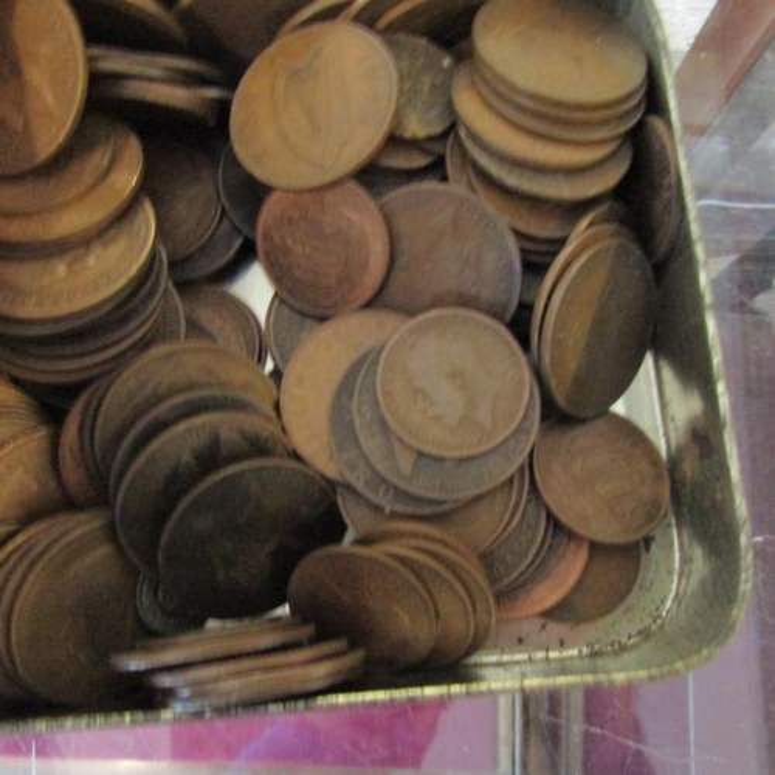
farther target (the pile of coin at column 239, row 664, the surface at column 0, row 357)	The surface at column 0, row 357
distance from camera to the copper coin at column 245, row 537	0.183 metres
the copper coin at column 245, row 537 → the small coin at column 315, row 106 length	0.074 metres
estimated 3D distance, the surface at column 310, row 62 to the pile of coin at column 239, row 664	0.101 metres
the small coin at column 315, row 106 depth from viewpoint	0.197 metres
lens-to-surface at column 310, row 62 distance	0.196 metres
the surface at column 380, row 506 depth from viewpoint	0.188 metres
